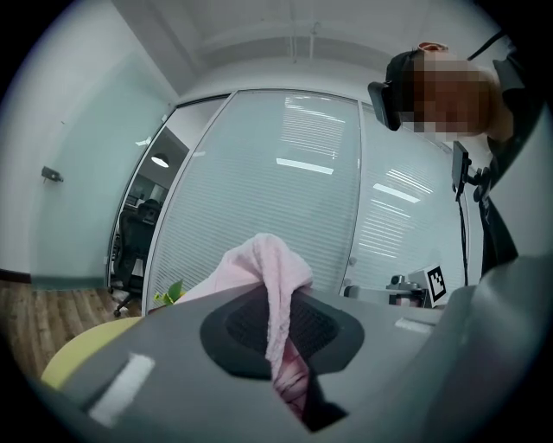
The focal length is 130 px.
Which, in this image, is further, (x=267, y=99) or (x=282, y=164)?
(x=267, y=99)

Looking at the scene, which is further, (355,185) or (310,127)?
(310,127)

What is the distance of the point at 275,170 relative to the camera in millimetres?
712

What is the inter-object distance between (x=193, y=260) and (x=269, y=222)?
18.97 inches

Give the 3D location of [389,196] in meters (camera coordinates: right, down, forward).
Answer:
(0.651, -0.130, 0.608)

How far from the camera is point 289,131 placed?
0.77 m

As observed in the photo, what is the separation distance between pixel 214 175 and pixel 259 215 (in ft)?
1.33

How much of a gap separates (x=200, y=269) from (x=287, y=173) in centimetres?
71.8

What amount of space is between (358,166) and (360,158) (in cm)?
6.6

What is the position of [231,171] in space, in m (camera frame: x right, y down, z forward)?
(-0.273, -0.291, 0.744)

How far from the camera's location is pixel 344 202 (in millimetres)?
631

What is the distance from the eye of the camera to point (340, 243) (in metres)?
0.59

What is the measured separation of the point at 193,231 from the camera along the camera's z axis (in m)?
0.69

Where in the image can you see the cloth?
(269, 269)

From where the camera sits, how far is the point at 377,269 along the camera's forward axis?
54.0 centimetres

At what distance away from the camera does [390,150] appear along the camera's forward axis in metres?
0.67

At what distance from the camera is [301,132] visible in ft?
2.48
